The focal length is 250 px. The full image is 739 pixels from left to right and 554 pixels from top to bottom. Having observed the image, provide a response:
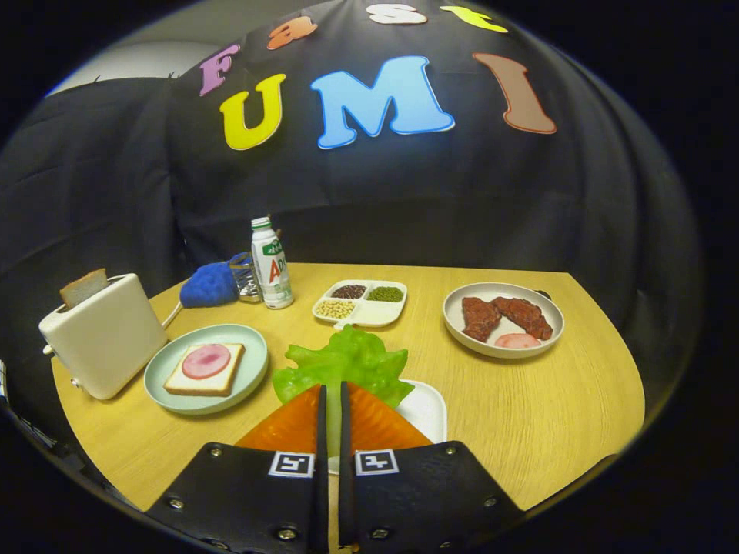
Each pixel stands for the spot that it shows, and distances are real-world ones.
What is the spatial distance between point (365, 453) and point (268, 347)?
1.076 ft

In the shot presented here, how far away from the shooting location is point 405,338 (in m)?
0.347

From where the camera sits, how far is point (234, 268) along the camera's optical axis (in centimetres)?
49.5

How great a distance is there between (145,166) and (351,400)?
130.7 centimetres

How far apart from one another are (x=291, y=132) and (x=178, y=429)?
79.7 cm

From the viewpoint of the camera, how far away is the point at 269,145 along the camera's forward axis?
60.8cm

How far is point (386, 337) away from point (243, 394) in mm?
215

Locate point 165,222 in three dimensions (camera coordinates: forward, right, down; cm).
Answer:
(83.8, -93.5, -30.4)

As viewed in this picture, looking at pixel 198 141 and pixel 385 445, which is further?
pixel 198 141

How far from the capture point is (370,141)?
510 millimetres

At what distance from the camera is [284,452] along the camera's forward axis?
0.062m

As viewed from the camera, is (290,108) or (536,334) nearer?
(536,334)

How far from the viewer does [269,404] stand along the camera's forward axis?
0.231 meters

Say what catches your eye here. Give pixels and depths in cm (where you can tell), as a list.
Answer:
- greens (344, 363): 16.3 cm
- pale green plate (245, 377)
- bottle (272, 264): 44.7 cm
- toaster (103, 336)
- white tray (427, 408): 20.6 cm
- bread (188, 386): 21.1 cm

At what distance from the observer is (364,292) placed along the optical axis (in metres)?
0.485

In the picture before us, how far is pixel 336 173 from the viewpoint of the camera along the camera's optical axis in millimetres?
579

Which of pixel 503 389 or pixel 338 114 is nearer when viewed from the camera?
pixel 503 389

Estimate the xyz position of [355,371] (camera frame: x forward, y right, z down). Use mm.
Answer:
(162, -8, 76)
